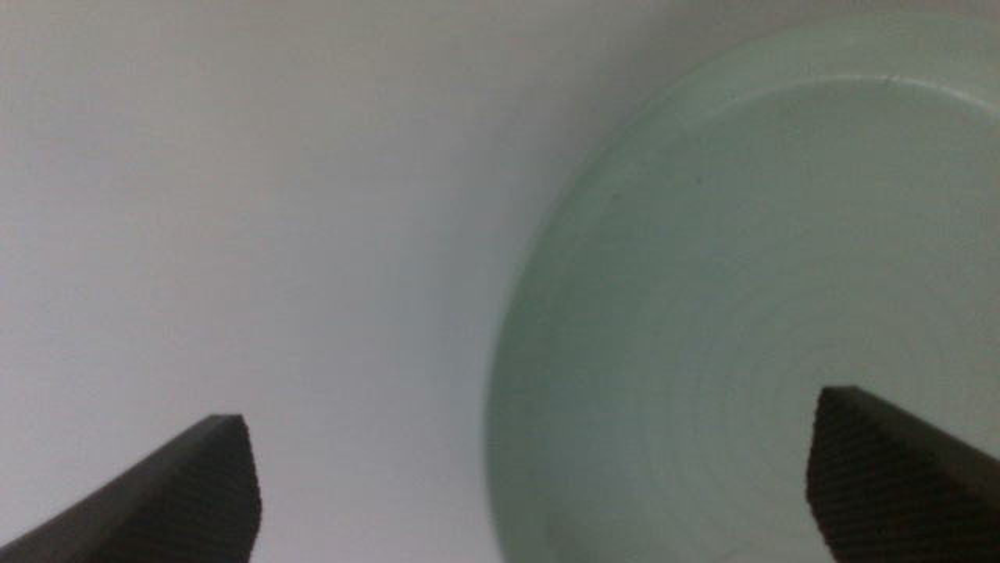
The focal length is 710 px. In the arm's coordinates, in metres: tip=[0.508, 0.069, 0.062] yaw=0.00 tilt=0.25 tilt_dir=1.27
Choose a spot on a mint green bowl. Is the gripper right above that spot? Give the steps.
Mint green bowl: at (766, 263)
Going straight down, the gripper lands at: (503, 361)
Gap right in the picture: about 0.069 m
Gap up in the picture: about 0.022 m
Picture right, in the arm's axes = (cos(yaw), sin(yaw)) = (cos(0.00), sin(0.00)) = (1.000, 0.000)
Picture up, in the arm's axes = (-sin(yaw), cos(yaw)) = (0.000, 1.000)
Move = gap right * picture right + gap up * picture up = 0.069 * (1.000, 0.000) + 0.022 * (0.000, 1.000) = (0.069, 0.022) m
Goal = tip + move = (0.508, 0.069) + (0.069, 0.022) = (0.577, 0.091) m
Length of the move = sqrt(0.069^2 + 0.022^2) = 0.072 m
Lined up (within 0.02 m)? 0.072 >= 0.02, so no
